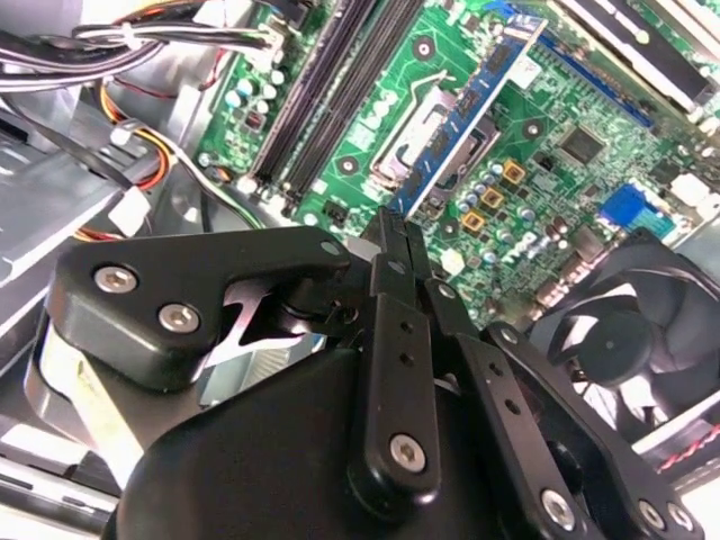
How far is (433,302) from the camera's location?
12.3 cm

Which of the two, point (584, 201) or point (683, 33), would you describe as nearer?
point (683, 33)

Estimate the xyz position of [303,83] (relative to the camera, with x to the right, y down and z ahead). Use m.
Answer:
(-0.029, -0.097, 0.236)

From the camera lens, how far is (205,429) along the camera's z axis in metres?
0.062

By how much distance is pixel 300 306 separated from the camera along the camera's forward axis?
112 mm

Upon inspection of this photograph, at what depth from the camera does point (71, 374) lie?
2.94 inches

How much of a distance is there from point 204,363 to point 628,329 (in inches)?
7.63

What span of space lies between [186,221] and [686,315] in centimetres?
28.5

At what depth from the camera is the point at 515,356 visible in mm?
115

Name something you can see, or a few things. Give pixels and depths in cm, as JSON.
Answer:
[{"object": "fan", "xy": [629, 338], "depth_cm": 19.7}]

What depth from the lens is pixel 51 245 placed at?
0.546 ft

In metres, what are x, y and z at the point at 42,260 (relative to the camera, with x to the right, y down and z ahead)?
(-0.155, -0.003, 0.216)

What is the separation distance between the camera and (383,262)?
12.6 cm

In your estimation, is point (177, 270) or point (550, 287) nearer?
point (177, 270)

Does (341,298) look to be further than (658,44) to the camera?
No

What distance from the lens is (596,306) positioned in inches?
9.24

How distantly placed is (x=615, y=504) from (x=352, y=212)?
0.722ft

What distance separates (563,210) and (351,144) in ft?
0.448
